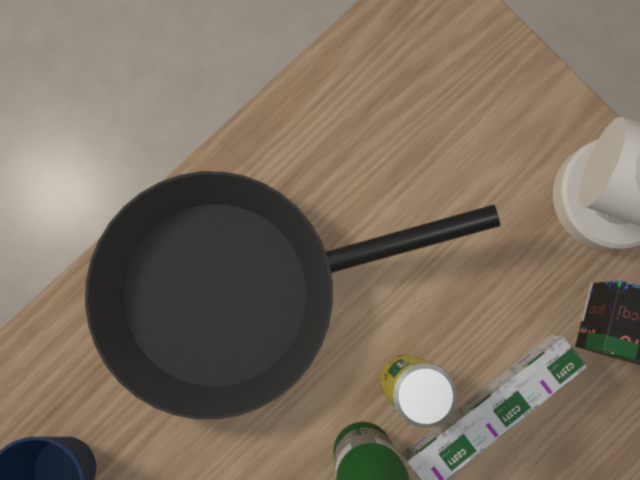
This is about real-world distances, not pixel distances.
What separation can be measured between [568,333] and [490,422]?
0.432 feet

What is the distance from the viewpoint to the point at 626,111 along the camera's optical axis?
57.24 inches

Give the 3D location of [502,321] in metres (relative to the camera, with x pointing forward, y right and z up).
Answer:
(0.735, 0.187, -0.084)

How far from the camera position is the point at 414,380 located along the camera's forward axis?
596mm

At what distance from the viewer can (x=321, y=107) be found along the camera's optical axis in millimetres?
756

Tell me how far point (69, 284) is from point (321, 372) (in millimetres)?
274

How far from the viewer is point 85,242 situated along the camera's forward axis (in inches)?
56.08

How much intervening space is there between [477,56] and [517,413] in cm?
37.0

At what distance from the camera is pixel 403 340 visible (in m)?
0.733

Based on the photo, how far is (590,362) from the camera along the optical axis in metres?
0.731

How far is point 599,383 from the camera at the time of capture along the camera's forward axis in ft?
2.392

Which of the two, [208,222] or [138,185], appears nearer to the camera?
[208,222]

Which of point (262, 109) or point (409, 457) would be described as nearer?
point (409, 457)

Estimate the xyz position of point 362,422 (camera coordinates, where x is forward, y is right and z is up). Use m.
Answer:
(0.719, 0.043, -0.183)

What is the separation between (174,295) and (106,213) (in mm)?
759

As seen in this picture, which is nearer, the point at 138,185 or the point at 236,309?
the point at 236,309

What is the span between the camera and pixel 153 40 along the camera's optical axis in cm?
146.5

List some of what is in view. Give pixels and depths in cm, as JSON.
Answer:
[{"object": "box", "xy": [494, 409], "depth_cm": 68.2}]
